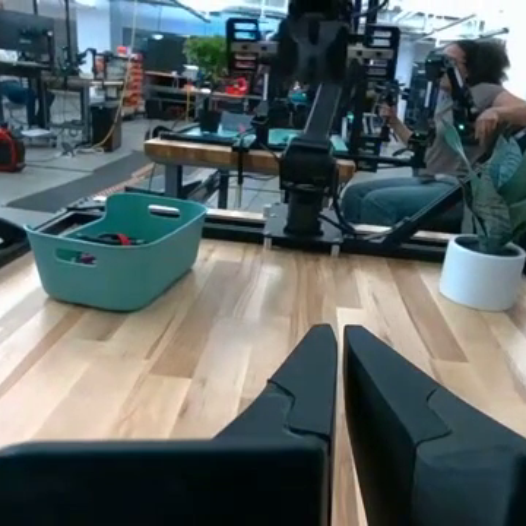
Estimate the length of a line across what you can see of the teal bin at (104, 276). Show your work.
Real size ≈ 19.1 cm
Edges: (42, 279), (203, 226)
Size in pixels = sqrt((203 - 42)^2 + (279 - 226)^2) = 169 px
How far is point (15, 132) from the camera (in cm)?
421.8
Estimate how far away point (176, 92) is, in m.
5.005
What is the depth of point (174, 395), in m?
0.380
